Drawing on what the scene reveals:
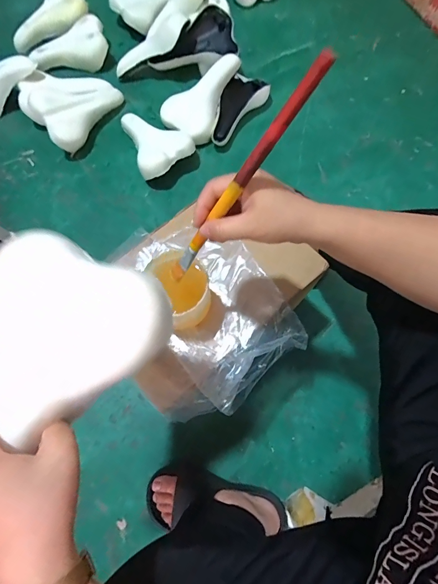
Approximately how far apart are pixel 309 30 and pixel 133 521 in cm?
140.9

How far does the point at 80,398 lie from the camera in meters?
0.275

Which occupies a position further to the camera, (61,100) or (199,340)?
(61,100)

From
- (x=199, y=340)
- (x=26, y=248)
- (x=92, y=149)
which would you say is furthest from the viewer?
(x=92, y=149)

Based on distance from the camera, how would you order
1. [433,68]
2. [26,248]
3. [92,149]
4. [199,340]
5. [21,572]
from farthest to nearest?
1. [433,68]
2. [92,149]
3. [199,340]
4. [26,248]
5. [21,572]

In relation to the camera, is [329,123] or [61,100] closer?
[61,100]

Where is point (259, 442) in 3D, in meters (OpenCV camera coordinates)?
(0.085, 0.313, 0.680)

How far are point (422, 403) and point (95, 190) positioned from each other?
85.2 cm

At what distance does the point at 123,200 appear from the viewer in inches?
33.91

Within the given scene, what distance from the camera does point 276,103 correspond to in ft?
3.310

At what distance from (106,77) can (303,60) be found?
1.999 feet

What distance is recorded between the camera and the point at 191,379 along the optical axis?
487 millimetres

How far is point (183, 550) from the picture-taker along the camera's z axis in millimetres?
324

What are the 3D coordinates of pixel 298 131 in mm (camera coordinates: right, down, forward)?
(228, -465, 942)

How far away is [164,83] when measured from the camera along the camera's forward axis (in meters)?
0.978

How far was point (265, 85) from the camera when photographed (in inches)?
36.69

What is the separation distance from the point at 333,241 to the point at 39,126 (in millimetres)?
955

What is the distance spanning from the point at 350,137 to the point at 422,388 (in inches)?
31.50

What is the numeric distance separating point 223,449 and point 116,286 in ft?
1.677

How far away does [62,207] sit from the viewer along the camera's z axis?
2.795 feet

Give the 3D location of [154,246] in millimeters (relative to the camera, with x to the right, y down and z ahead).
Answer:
(-108, -76, 548)

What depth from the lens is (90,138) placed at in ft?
3.027
